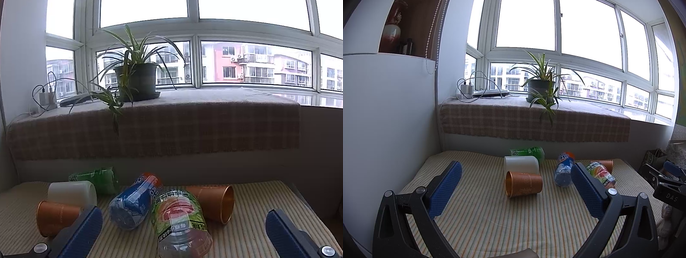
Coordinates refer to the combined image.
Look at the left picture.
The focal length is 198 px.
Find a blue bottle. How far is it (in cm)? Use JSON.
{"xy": [134, 204], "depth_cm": 33.3}
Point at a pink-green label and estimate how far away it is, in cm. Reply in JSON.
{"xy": [181, 223], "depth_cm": 25.2}
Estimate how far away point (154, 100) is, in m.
0.557
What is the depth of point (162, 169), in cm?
53.5
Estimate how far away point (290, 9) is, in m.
1.093
